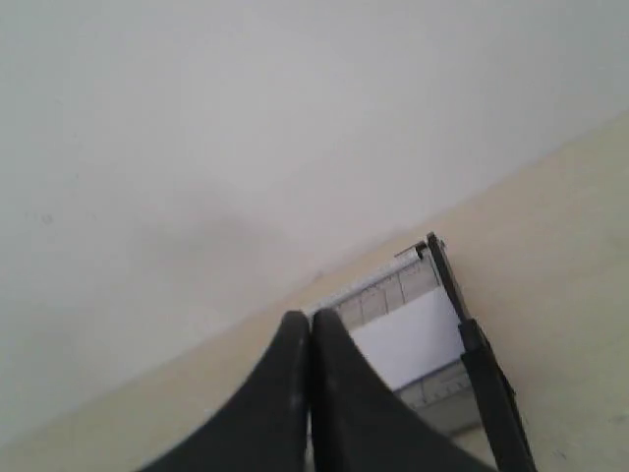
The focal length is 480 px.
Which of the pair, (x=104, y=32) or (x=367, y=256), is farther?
(x=367, y=256)

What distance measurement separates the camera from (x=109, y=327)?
825mm

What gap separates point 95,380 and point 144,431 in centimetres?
23.7

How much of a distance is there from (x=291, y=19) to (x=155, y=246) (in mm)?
389

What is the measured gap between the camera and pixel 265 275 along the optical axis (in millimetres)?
757

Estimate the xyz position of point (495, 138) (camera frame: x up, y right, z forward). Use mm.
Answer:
(101, 238, 634)

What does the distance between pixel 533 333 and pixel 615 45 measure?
14.93 inches

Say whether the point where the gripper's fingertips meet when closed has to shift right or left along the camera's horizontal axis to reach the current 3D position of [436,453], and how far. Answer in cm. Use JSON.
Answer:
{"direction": "right", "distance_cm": 1.6}

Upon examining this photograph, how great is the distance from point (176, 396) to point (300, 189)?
361mm

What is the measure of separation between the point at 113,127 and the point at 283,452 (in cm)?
67.2

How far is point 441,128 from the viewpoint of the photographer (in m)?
0.632

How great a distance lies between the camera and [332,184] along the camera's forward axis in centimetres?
67.8

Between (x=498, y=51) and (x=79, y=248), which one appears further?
(x=79, y=248)

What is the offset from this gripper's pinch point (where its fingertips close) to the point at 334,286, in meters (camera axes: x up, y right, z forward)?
(-0.072, 0.032, 0.584)

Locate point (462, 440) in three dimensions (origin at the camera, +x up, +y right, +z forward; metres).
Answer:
(-0.173, 0.115, 0.376)

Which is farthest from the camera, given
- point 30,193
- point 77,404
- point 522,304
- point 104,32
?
point 77,404

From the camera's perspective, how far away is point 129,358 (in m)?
0.854

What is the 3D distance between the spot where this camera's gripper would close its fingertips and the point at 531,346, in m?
0.349

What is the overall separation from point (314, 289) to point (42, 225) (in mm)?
422

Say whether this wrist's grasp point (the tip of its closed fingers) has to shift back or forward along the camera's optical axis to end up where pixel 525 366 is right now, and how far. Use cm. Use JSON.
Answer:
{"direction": "forward", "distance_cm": 27.5}

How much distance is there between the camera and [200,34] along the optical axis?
59.8cm

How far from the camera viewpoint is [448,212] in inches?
26.64

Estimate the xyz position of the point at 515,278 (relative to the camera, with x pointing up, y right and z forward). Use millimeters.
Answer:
(-63, 201, 485)

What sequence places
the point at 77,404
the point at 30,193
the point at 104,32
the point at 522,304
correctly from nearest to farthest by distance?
the point at 522,304 → the point at 104,32 → the point at 30,193 → the point at 77,404

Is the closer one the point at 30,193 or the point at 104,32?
the point at 104,32

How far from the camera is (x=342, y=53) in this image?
59.6cm

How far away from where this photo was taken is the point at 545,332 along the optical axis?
40.9 centimetres
